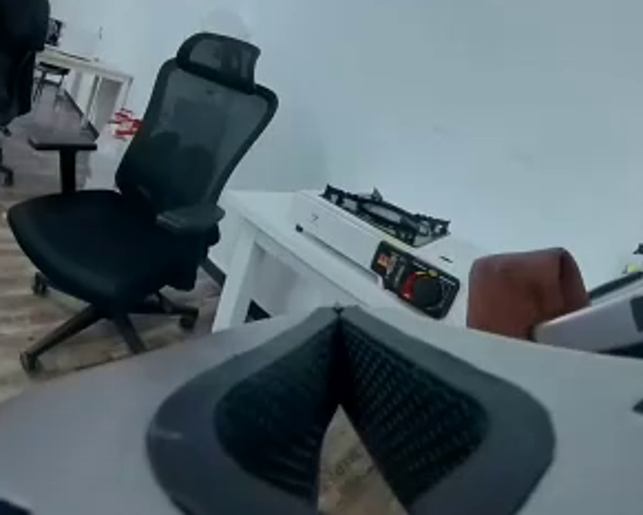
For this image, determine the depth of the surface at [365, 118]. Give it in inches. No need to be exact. 45in
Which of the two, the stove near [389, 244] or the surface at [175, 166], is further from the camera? The surface at [175, 166]
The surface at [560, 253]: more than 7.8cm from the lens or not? Yes
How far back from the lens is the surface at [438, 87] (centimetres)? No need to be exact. 97cm
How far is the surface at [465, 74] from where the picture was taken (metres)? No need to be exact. 0.91m
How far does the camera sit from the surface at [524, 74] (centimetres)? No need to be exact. 81cm
